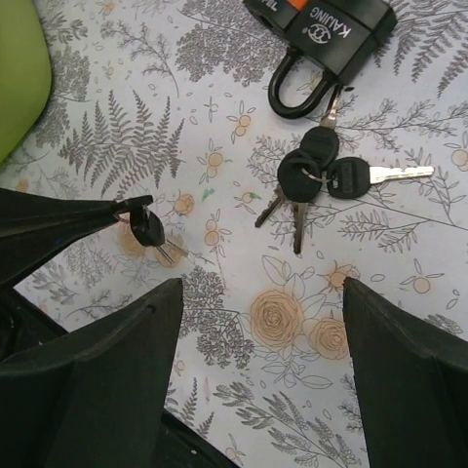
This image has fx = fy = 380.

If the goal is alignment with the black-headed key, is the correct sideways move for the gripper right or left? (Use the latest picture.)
right
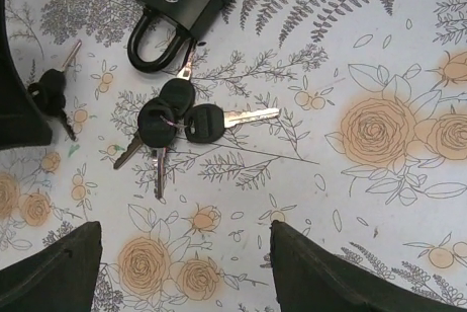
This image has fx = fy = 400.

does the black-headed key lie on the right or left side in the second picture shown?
left
